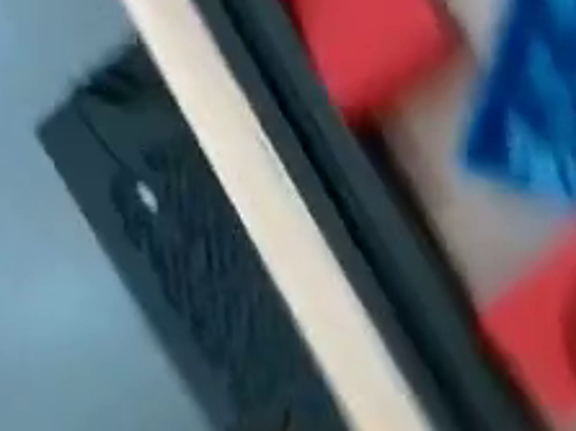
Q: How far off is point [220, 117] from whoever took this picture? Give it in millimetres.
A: 224 mm
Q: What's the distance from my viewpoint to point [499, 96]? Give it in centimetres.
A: 17.6 cm
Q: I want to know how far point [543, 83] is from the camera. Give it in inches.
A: 6.7 in
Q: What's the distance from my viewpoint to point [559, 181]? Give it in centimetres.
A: 16.8 cm
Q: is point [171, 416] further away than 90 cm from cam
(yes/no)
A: yes
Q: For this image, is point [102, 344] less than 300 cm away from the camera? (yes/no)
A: yes
